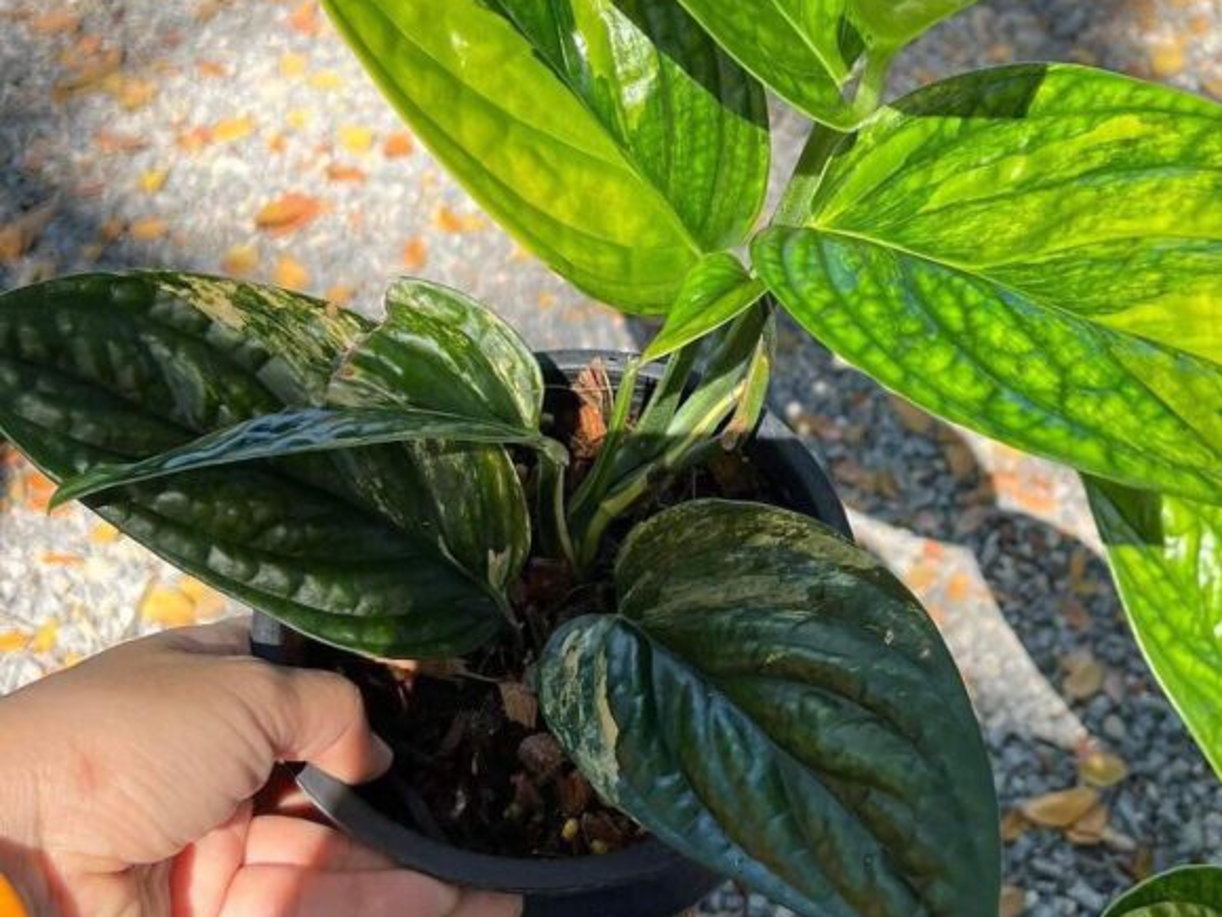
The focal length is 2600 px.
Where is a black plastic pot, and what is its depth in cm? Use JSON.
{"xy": [550, 878], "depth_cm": 65.9}
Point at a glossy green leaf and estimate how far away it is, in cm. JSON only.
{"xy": [1155, 300], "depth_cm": 52.3}
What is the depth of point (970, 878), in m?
0.545
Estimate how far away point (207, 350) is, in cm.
60.8
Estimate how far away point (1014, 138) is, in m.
0.571
